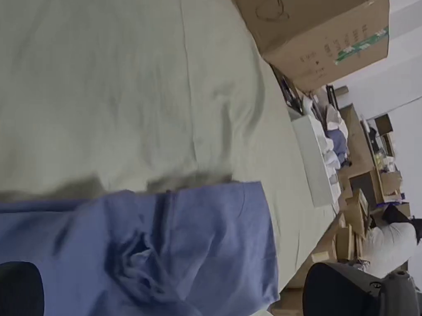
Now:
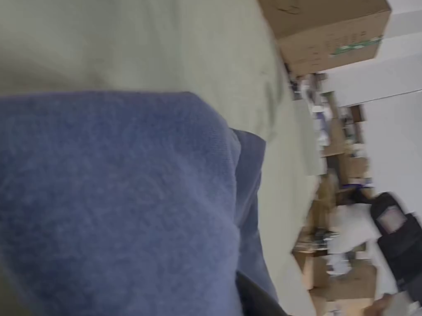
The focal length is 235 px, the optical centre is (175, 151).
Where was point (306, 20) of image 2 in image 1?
[294, 25]
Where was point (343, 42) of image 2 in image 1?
[344, 42]
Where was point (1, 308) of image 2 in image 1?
out of view
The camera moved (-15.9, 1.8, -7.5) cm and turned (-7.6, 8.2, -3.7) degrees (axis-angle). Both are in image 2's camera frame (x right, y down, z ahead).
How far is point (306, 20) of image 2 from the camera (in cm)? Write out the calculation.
In image 1: (294, 25)
Lens distortion: too large to triangulate
Depth by eye ≈ 69.6 cm
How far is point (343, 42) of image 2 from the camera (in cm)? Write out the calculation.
In image 1: (344, 42)
Lens distortion: too large to triangulate
Depth by eye ≈ 70.9 cm
